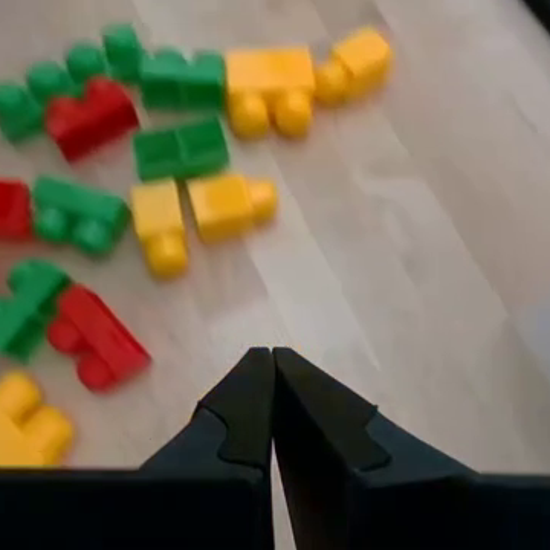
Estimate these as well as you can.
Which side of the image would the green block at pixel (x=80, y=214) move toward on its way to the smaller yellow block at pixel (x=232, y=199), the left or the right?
right
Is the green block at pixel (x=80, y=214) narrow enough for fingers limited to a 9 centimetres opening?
yes
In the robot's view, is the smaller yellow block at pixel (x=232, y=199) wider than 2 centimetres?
yes
